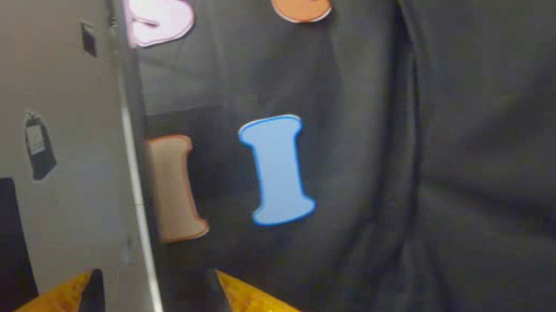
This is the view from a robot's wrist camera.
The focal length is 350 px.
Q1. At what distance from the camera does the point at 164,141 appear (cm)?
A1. 88.1 cm

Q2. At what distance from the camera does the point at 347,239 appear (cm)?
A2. 89.1 cm

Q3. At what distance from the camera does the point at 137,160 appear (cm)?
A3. 41.4 cm

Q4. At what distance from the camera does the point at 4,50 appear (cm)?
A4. 17.1 cm

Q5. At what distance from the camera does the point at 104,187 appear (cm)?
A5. 32.4 cm

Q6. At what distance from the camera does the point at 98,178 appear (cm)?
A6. 31.2 cm

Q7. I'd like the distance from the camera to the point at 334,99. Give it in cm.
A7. 87.3 cm

